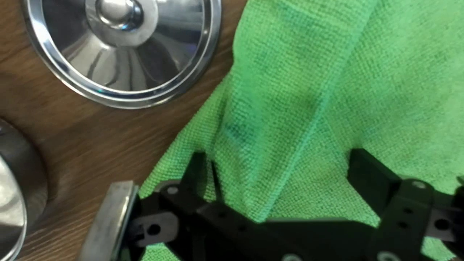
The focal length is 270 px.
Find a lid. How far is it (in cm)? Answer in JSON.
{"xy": [123, 40], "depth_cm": 14.4}
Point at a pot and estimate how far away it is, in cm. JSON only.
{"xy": [33, 174], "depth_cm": 15.4}
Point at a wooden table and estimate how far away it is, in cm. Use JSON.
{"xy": [91, 145], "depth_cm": 16.3}
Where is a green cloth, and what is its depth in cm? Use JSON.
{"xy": [402, 83], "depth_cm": 14.6}
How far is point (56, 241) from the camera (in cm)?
18.3
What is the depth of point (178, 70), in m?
0.148
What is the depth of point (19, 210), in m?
0.168
